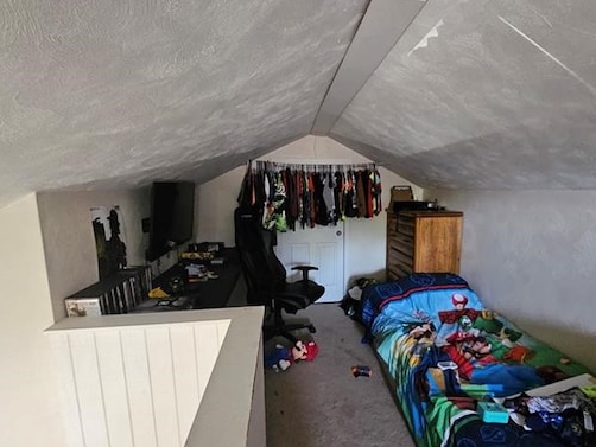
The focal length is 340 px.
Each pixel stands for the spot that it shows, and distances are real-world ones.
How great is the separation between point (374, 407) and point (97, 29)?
94.4 inches

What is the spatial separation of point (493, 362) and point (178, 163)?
7.68ft

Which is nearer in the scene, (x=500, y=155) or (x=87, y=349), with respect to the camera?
(x=87, y=349)

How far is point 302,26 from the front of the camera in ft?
3.58

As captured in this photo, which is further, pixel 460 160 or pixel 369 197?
pixel 369 197

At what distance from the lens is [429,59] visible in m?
1.29

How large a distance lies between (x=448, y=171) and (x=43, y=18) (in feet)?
8.77

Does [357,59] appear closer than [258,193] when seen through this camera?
Yes

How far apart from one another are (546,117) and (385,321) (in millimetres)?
1862

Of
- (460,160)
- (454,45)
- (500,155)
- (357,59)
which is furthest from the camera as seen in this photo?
(460,160)

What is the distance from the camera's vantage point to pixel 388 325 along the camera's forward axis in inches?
102

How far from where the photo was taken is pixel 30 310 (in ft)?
5.24

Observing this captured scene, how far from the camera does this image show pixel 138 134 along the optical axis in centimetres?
137

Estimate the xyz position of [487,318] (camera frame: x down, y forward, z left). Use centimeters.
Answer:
(77, 256, -154)

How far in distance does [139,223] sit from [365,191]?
241 centimetres

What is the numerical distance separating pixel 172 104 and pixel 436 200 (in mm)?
3267

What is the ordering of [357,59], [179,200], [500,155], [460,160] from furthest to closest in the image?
[179,200], [460,160], [500,155], [357,59]

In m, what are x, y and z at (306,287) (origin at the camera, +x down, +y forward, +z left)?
(0.63, 3.25, -0.10)

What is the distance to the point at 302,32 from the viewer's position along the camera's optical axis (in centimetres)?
114

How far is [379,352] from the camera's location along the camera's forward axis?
2480 millimetres

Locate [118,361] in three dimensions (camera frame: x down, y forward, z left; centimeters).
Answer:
(64, 158, 82)

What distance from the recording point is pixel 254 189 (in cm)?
381

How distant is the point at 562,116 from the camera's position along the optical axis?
1.27m
